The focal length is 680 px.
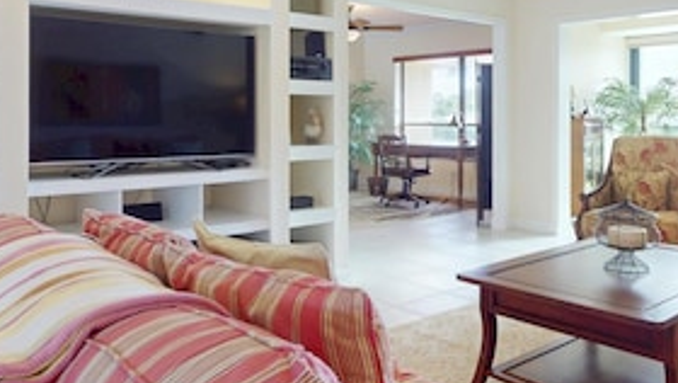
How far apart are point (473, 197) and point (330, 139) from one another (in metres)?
4.46

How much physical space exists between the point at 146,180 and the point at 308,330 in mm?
2653

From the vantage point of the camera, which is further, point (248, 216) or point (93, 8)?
point (248, 216)

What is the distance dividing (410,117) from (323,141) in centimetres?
520

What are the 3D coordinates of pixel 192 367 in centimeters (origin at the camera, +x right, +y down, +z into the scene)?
(-16, 19, 77)

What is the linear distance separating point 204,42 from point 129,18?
430 mm

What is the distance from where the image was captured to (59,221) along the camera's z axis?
12.4ft

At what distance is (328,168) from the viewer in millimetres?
4394

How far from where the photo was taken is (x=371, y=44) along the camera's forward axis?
9714 millimetres

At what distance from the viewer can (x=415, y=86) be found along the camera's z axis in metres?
9.35

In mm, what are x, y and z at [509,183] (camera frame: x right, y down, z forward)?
(1691, -103, 6620)

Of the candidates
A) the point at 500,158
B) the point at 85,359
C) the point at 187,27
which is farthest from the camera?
the point at 500,158

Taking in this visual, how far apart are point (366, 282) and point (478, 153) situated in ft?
10.5

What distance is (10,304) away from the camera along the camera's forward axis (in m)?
1.12

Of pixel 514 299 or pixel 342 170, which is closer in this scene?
pixel 514 299

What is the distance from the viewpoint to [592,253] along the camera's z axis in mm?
3040

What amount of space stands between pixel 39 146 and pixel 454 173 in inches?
241

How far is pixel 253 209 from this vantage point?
4046mm

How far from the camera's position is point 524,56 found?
21.0ft

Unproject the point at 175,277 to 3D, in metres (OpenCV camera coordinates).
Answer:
(-0.30, 0.15, 1.30)

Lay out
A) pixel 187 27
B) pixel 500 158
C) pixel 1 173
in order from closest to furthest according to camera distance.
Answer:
1. pixel 1 173
2. pixel 187 27
3. pixel 500 158

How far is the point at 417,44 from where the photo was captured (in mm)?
9056
